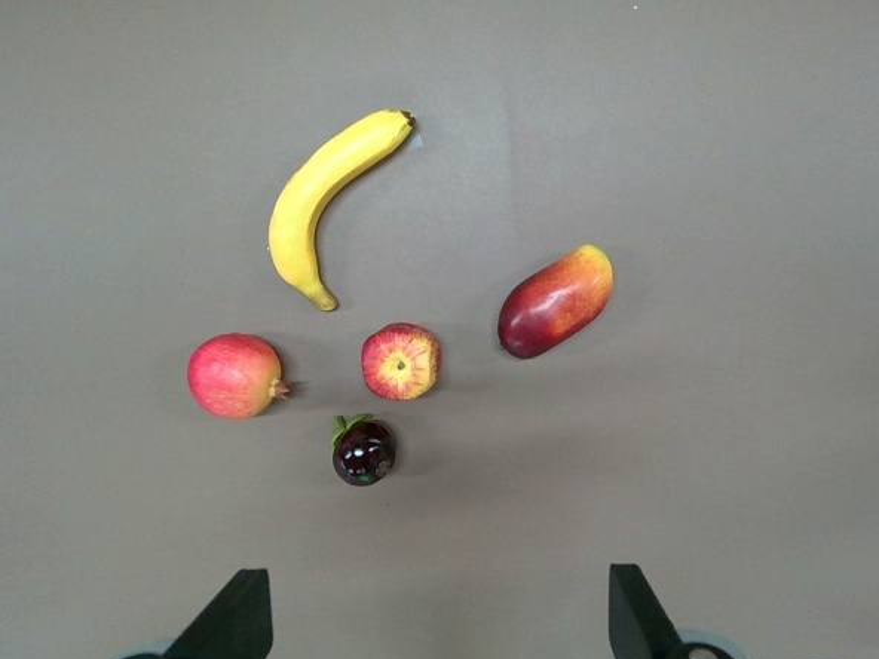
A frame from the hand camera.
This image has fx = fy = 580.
To stack the red-and-yellow mango-like fruit at column 561, row 297 on top of the banana at column 377, row 134, which way across the picture must the red-and-yellow mango-like fruit at column 561, row 297 be moved, right or left? Return JSON. Answer: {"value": "left"}
From the camera's view, to catch the red-and-yellow mango-like fruit at column 561, row 297 before it topples sideways into the small dark fruit at column 364, row 444, put the support on its right or left side? Return JSON. Answer: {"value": "left"}
